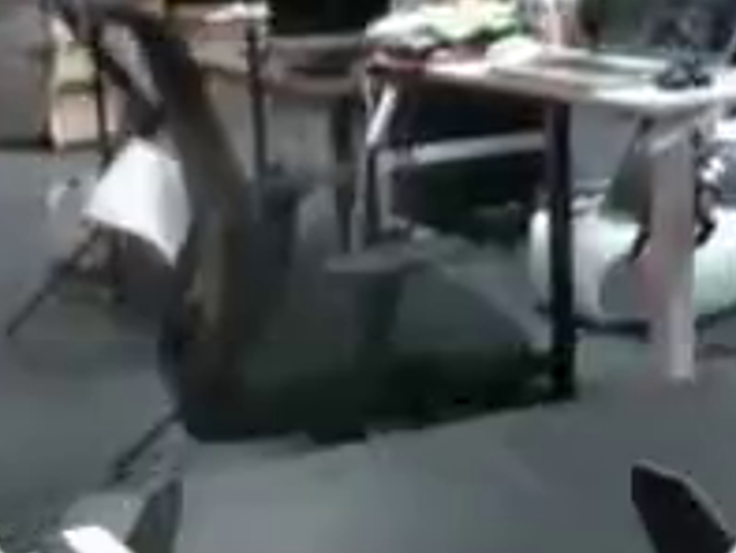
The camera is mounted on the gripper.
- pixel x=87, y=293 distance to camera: 381.7 cm.
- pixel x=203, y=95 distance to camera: 170.5 cm.
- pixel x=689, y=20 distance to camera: 204.0 cm.
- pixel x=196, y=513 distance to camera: 61.7 cm.
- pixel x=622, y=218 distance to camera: 324.6 cm.
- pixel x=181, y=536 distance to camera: 59.8 cm.
